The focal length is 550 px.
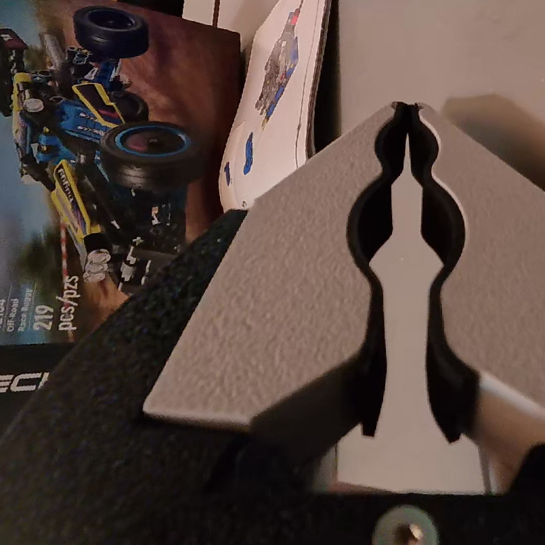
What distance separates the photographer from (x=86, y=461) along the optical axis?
72 mm

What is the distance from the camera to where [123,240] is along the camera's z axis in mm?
293

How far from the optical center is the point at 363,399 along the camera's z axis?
0.248ft

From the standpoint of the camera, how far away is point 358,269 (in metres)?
0.085

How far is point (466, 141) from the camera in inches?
4.18

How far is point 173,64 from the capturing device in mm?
322

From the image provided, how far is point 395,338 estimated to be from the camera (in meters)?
0.164
